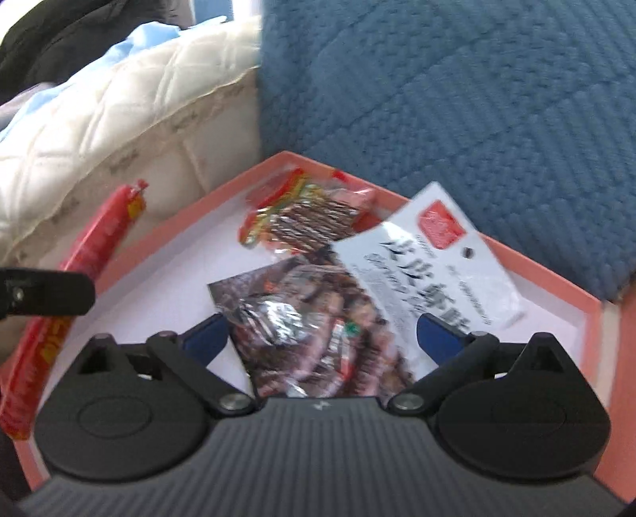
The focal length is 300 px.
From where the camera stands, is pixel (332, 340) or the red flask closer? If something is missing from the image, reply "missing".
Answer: missing
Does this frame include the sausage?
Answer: yes
